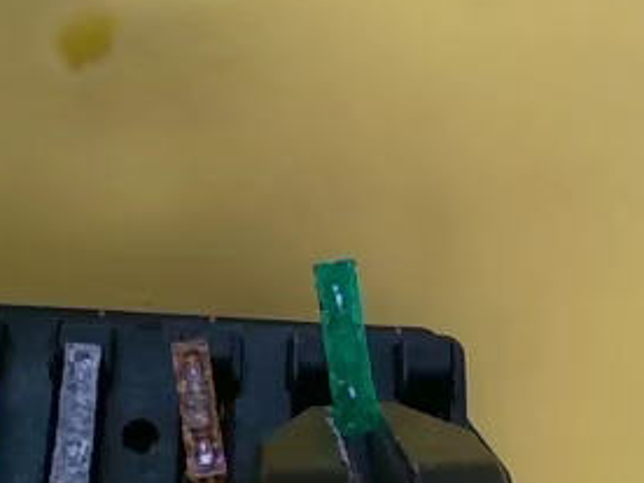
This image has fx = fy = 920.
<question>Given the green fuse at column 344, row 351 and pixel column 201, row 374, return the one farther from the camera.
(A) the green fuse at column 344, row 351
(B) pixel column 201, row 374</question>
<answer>(B)</answer>
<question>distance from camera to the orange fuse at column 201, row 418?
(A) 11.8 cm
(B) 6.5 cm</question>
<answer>(A)</answer>
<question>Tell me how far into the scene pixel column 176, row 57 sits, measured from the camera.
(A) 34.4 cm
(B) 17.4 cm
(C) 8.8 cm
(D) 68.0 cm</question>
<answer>(B)</answer>
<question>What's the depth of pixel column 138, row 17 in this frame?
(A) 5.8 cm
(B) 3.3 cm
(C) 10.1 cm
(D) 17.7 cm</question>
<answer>(D)</answer>
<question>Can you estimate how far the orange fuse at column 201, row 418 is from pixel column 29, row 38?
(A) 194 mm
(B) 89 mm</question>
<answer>(B)</answer>
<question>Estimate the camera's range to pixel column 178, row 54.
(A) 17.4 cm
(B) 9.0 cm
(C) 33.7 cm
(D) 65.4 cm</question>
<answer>(A)</answer>
